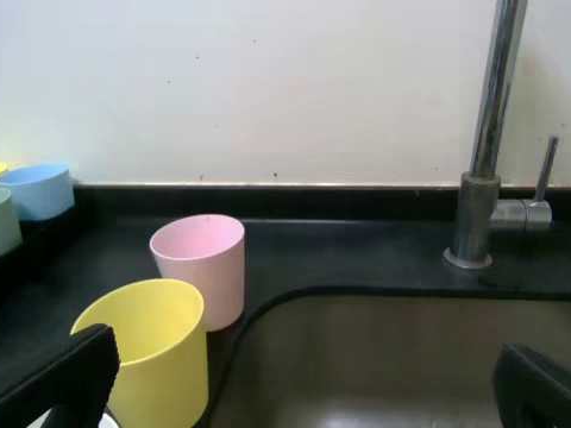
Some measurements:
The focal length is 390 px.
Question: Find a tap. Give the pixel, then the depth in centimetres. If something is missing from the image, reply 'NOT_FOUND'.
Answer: (495, 119), 31 cm

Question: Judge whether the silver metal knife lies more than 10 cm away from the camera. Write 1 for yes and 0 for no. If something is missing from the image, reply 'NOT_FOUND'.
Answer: NOT_FOUND

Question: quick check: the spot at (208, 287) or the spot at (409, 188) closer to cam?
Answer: the spot at (208, 287)

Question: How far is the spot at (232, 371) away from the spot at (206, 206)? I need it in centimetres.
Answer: approximately 25 cm

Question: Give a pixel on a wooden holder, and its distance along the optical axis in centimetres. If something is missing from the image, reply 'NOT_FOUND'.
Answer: NOT_FOUND

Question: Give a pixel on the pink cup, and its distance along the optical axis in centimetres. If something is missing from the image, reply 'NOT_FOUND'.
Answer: (202, 274), 29 cm

